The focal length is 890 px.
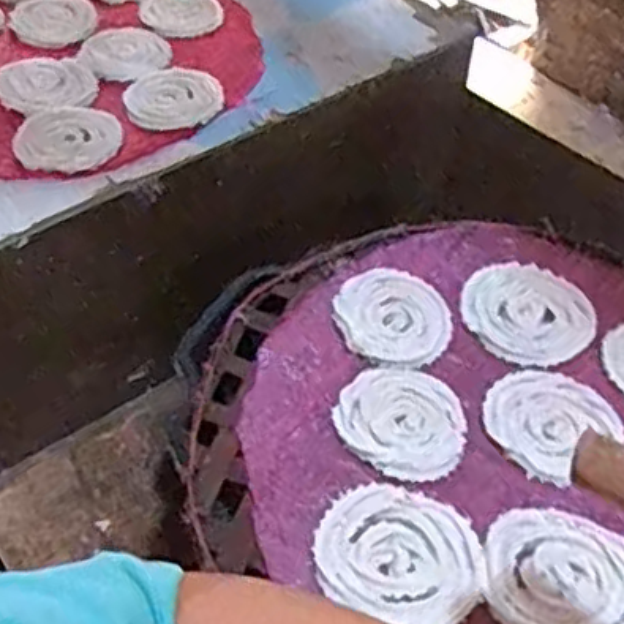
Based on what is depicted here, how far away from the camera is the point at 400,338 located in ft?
1.93

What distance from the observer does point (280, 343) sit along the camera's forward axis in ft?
1.89

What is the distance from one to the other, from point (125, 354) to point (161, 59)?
0.851ft

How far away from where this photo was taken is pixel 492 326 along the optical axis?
0.60 m

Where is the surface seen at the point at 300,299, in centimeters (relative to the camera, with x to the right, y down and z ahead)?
(-0.8, -0.9, 60.5)

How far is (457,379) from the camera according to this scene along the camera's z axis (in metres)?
0.57

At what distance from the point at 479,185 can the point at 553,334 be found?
0.26 m

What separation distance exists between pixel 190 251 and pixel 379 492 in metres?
0.30

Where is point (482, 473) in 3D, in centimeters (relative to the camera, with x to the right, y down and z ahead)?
(9.6, 9.0, 52.8)

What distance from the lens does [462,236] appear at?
65.7cm

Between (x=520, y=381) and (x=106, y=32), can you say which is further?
(x=106, y=32)

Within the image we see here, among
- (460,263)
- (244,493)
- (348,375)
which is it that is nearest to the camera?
(244,493)

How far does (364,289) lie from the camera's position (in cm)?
61.0

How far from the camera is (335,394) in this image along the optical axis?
55.7 cm

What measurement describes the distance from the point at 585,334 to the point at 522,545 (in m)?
0.17

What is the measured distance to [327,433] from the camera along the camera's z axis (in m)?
0.54

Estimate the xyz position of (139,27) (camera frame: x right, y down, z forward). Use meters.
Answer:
(-0.155, -0.256, 0.772)

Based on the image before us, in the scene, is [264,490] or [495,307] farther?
[495,307]

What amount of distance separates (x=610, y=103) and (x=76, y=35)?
578 millimetres

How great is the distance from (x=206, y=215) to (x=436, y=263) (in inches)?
7.79

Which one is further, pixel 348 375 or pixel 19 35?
pixel 19 35

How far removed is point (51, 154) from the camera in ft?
2.12

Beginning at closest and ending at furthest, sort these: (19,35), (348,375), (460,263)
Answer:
(348,375)
(460,263)
(19,35)
